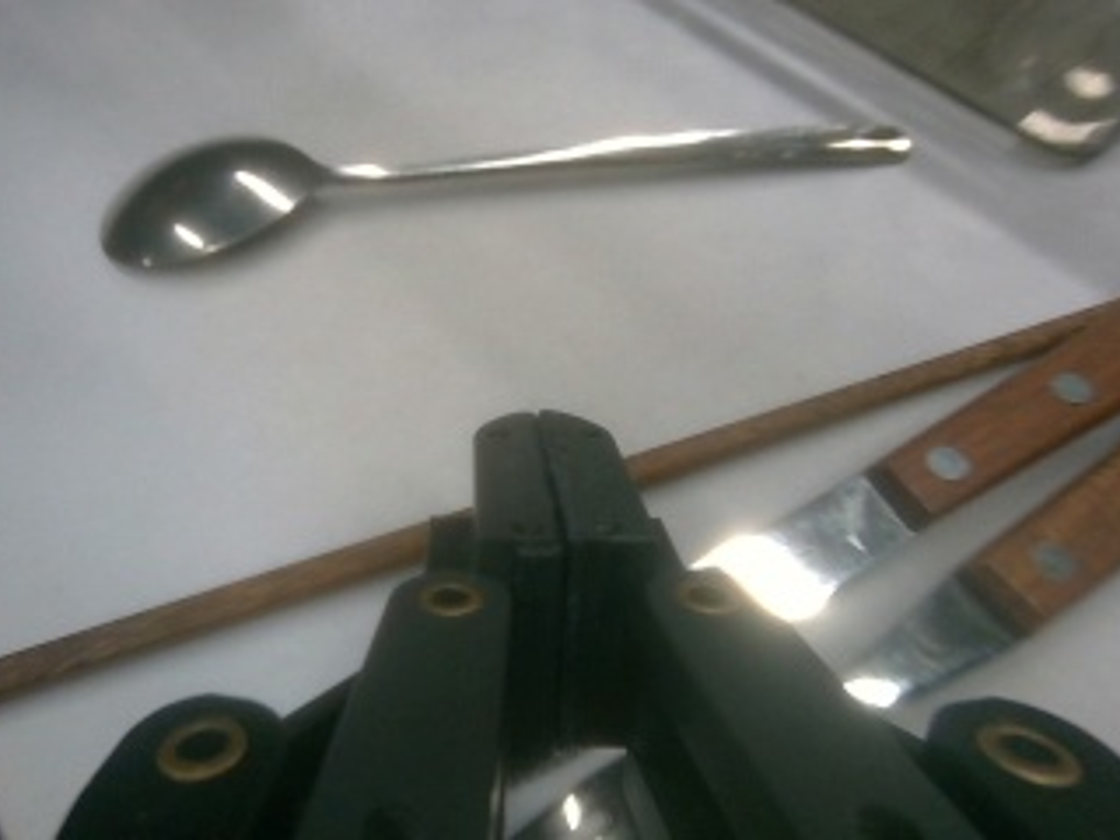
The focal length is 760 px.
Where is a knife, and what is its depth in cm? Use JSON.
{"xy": [792, 561], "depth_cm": 12.7}
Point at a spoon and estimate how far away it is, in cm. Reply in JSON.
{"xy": [225, 194], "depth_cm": 17.4}
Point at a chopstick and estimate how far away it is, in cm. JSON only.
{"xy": [253, 596], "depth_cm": 12.9}
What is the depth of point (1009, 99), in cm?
16.5
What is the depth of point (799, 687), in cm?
5.8
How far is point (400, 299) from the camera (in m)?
0.160
